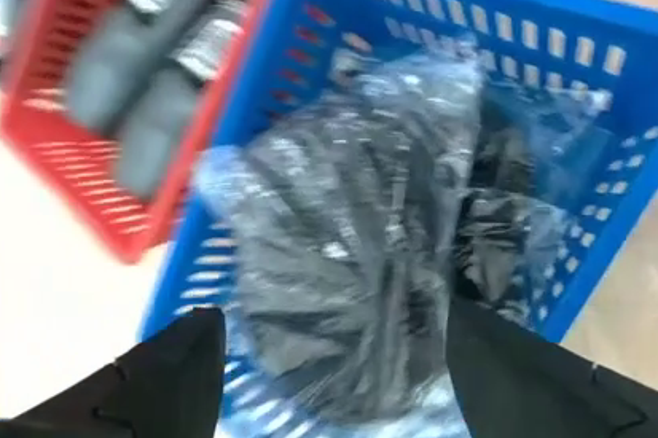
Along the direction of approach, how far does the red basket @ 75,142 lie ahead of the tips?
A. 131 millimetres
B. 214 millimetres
A. 131 millimetres
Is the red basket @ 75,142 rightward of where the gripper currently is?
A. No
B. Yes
A. No
